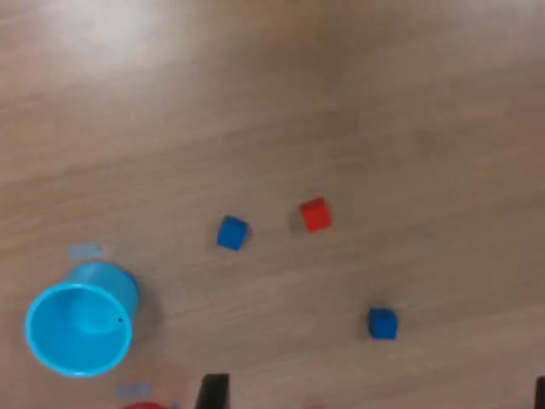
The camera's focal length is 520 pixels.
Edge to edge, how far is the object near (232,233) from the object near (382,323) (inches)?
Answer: 6.7
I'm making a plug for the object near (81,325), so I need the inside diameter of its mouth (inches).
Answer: 3.5
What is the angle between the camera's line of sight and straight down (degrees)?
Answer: 16
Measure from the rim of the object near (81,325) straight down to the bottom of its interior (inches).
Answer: 2.7
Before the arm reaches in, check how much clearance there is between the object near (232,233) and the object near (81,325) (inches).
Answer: 3.9
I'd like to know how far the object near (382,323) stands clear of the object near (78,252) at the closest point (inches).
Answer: 11.7
